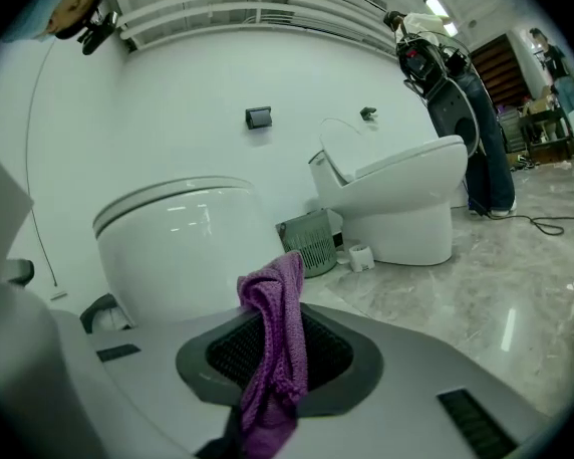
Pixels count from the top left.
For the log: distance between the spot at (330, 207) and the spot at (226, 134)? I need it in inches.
33.9 in.
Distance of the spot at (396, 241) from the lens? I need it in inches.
22.4 in.
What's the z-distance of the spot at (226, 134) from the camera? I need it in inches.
35.7 in.
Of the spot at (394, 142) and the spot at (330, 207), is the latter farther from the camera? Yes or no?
No.
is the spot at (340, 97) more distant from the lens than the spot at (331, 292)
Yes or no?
Yes.
